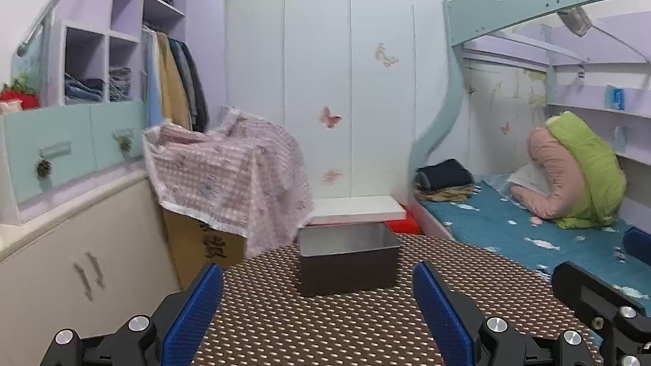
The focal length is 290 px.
For this image, determine the depth of the dark grey box at (346, 256). Answer in meters.
about 0.385 m
For this image, determine the depth of the pink checked cloth at (238, 178). Answer in meters.
about 1.002 m
To pick up the dark grey box at (346, 256), how wide is it across, in meters?
about 0.138 m
